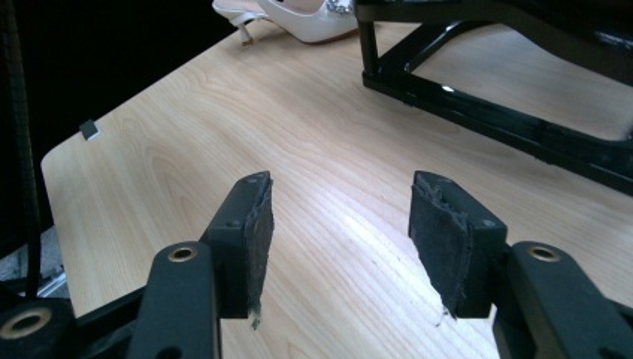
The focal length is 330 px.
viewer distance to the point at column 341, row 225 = 0.261 meters
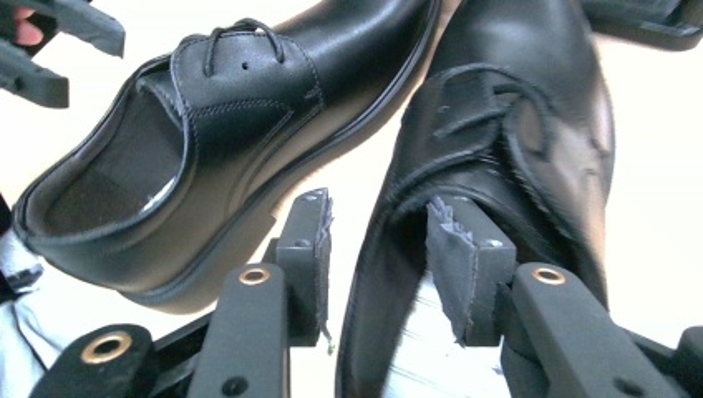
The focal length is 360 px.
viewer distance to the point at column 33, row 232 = 0.156 meters
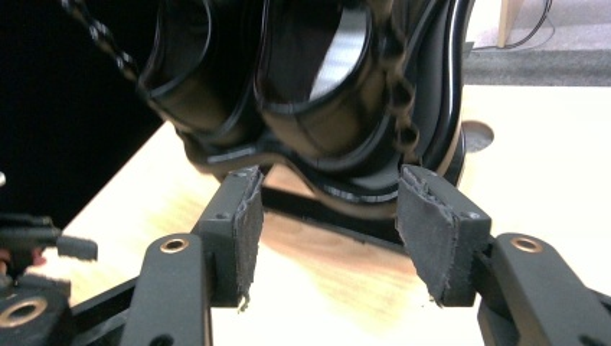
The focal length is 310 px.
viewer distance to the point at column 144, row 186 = 0.521 meters
